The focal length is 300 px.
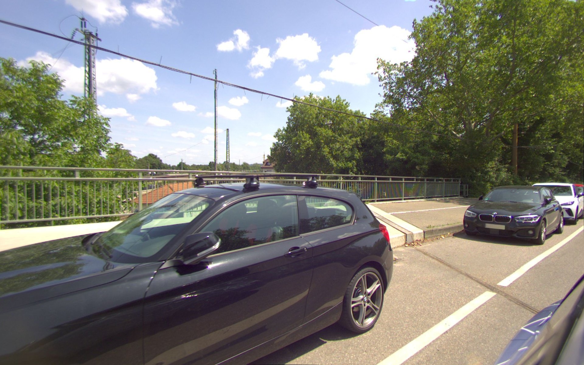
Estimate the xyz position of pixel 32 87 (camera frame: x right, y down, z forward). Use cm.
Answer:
(-845, -292, 999)

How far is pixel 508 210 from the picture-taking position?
7608mm

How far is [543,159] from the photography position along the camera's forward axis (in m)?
34.0

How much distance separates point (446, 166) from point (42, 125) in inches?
981

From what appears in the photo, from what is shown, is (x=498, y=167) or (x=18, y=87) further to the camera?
(x=498, y=167)

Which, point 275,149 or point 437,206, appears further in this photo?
point 275,149

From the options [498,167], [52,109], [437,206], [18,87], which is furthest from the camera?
[498,167]

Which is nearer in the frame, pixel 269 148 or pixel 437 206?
pixel 437 206

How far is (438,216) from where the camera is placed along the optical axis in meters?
10.4

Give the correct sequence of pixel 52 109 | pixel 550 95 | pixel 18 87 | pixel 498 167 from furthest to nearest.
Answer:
pixel 498 167 > pixel 550 95 > pixel 52 109 > pixel 18 87

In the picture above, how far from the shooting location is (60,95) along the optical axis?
378 inches

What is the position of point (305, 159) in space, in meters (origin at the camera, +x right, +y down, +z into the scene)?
(2.83, -3.10, 49.12)

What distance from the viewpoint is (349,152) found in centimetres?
2340

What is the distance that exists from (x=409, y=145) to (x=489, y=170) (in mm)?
9580

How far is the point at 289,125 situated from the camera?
53178mm

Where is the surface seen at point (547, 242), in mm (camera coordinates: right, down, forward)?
(6447, 1514, 7493)

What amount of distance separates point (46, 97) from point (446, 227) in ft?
41.3

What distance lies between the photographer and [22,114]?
32.6 ft

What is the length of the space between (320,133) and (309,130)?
2972mm

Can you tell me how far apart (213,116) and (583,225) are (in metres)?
52.1

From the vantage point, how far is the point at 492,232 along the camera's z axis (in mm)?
7710

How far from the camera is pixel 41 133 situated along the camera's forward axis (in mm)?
9510

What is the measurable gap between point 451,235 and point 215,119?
5202cm
